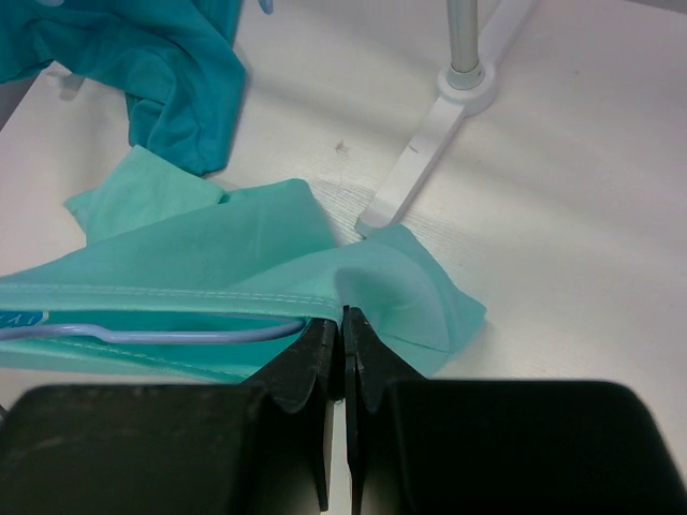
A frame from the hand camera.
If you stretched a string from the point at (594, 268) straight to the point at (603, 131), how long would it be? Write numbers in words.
Five inches

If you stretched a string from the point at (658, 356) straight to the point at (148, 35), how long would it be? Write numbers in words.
Twenty-six inches

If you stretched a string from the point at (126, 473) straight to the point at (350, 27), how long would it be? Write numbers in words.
Twenty-two inches

